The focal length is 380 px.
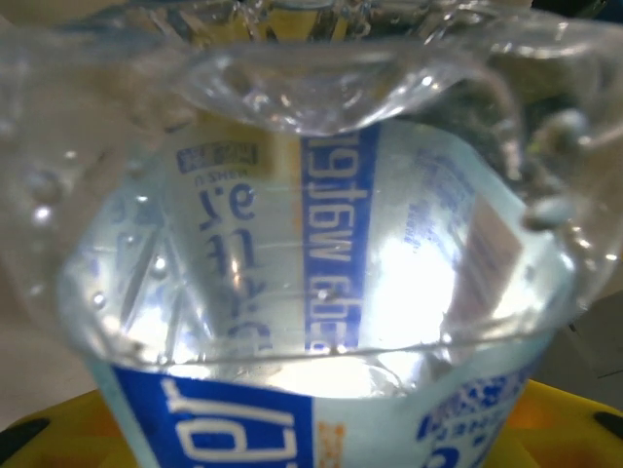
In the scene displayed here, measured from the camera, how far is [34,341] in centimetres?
33.1

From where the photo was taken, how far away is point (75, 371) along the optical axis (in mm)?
345

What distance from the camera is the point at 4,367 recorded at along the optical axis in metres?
0.306

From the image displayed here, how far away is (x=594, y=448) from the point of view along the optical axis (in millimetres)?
55

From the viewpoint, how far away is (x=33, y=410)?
0.305 metres

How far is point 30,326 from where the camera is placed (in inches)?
13.20

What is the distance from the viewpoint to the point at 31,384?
0.314m

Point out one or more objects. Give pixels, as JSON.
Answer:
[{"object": "bottle", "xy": [321, 292]}]
